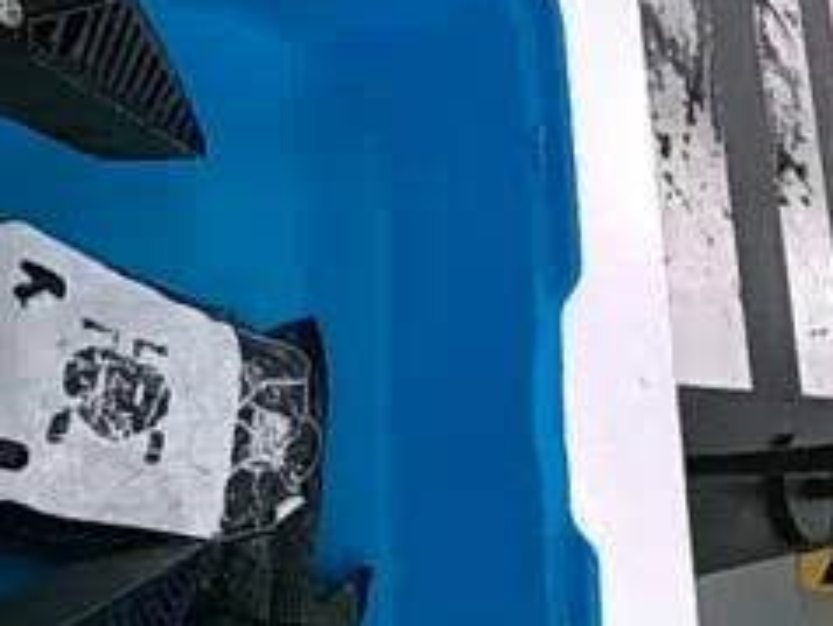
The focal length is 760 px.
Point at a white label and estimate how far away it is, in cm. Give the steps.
Location: (82, 428)
Edge pixels: (65, 514), (132, 282)
Span in pixels = √((132 − 65)² + (514 − 282)²) = 241 px
Physical span ≈ 5.3 cm
Distance = focal length × physical span ÷ span in pixels = 760 × 5.3 ÷ 241 = 16.7 cm
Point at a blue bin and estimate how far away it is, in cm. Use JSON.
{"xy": [372, 211], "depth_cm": 28.5}
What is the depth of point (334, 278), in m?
0.274
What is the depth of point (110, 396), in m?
0.168
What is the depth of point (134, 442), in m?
0.171
